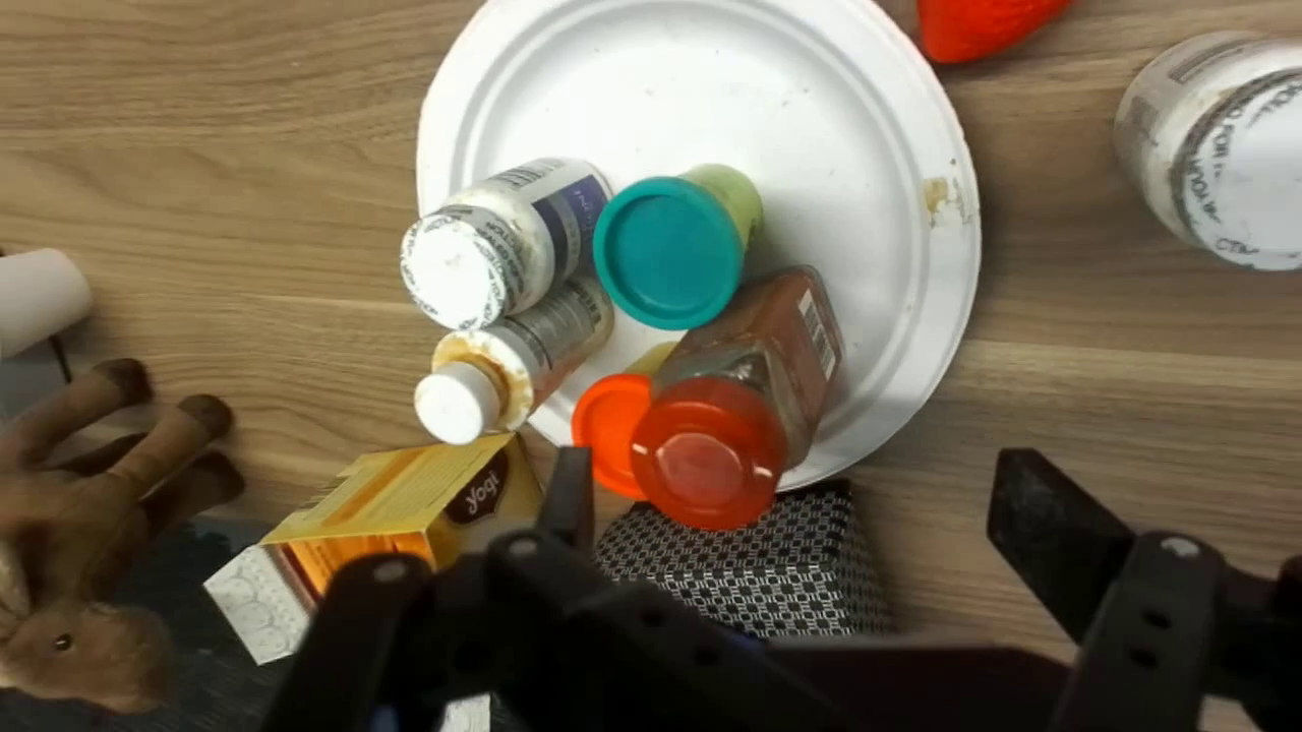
I'd like to know which is nearer the camera: the orange-lidded tub at 607,422 or the small green tub at 666,249. I'd say the small green tub.
Between the brown red-lidded spice jar at 783,347 and the patterned black box at 753,569, what's closest to the camera? I'd say the brown red-lidded spice jar.
How about the white pill bottle at 509,229, does it exceed 0.07 m across? No.
